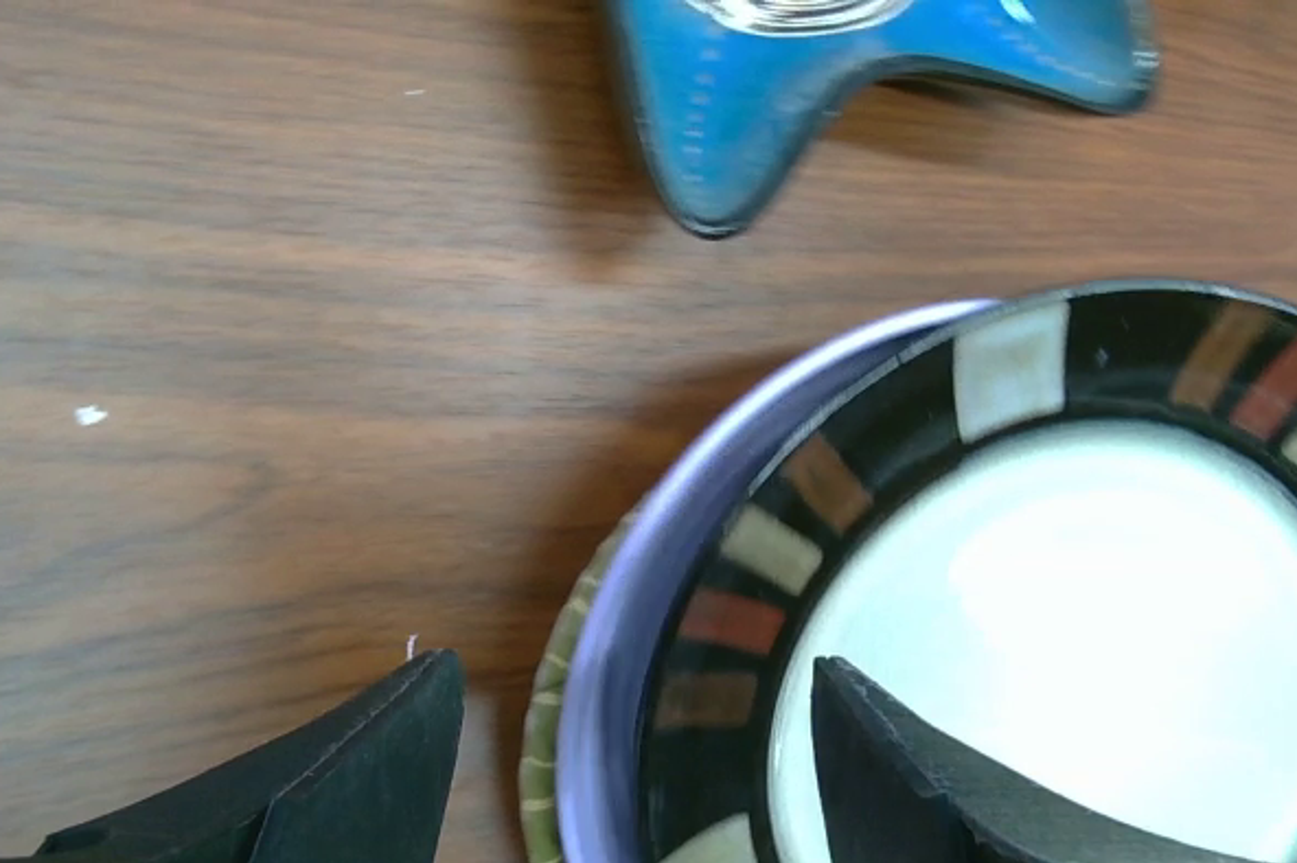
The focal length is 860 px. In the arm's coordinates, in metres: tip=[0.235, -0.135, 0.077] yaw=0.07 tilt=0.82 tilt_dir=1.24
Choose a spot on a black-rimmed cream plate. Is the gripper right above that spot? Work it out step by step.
Black-rimmed cream plate: pixel (1079, 524)
Spot straight below the gripper: (587, 640)
Error right in the image ≈ 0.122 m
Error up in the image ≈ 0.022 m
Image right, in the arm's axes = (cos(yaw), sin(yaw)) = (cos(0.07), sin(0.07)) = (0.998, 0.070)
Image up, in the arm's axes = (-sin(yaw), cos(yaw)) = (-0.070, 0.998)
Move = error right * image right + error up * image up = 0.122 * (0.998, 0.070) + 0.022 * (-0.070, 0.998) = (0.120, 0.030) m
Target = tip + move = (0.235, -0.135) + (0.120, 0.030) = (0.355, -0.105) m
Distance to move = sqrt(0.120^2 + 0.030^2) = 0.124 m
Lined up (within 0.02 m)? 0.124 >= 0.02, so no
